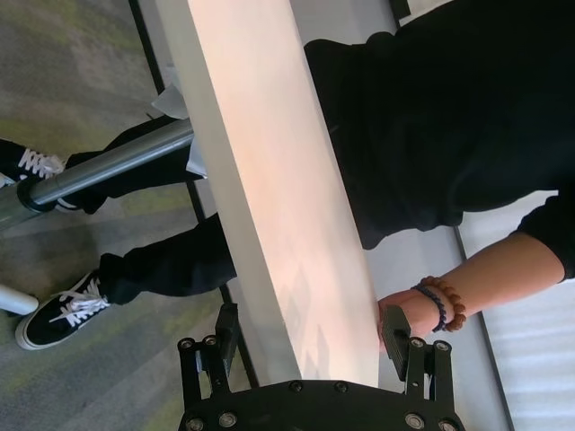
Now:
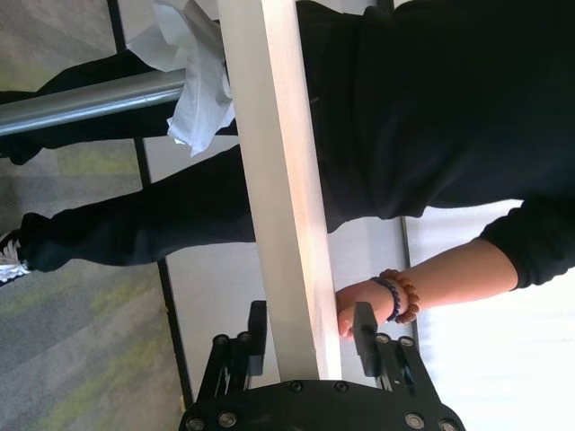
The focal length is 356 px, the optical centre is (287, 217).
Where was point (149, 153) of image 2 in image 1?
[199, 185]
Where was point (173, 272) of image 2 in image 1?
[234, 293]
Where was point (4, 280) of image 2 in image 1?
[91, 313]
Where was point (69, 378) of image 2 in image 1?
[154, 398]
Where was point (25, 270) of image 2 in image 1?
[106, 303]
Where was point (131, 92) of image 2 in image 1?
[161, 142]
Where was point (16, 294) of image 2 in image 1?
[102, 325]
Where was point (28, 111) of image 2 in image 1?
[87, 171]
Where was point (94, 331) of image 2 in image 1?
[170, 354]
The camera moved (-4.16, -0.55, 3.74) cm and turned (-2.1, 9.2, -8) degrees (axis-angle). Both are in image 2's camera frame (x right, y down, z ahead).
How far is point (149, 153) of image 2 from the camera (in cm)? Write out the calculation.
Same point in image 1: (199, 185)
Lens distortion: small
Corrected for the turn = (199, 185) rotated by (2.1, -9.2, 8) degrees = (142, 153)
Shift in x = 142 - 149 = -7 px, too small to triangulate
Depth ≈ 143.7 cm
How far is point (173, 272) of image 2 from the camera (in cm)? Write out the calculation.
Same point in image 1: (234, 293)
Lens distortion: small
Corrected for the turn = (234, 293) rotated by (2.1, -9.2, 8) degrees = (165, 270)
Shift in x = 165 - 173 = -8 px, too small to triangulate
Depth ≈ 147.9 cm
